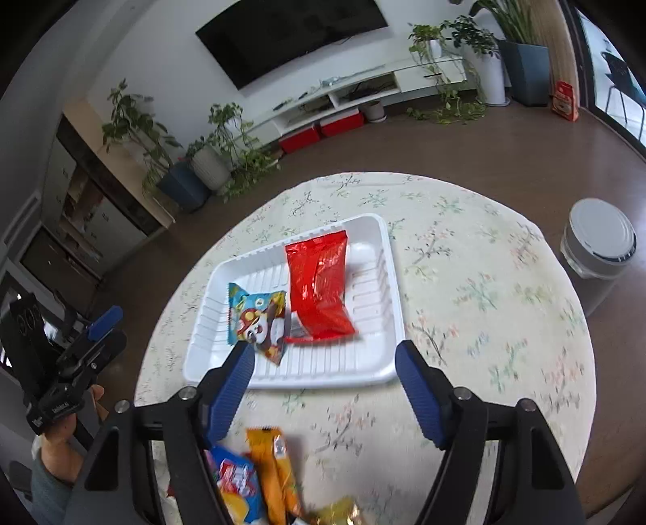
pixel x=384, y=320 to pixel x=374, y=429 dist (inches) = 4.0
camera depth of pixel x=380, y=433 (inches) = 7.0
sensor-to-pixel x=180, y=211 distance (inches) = 102.1
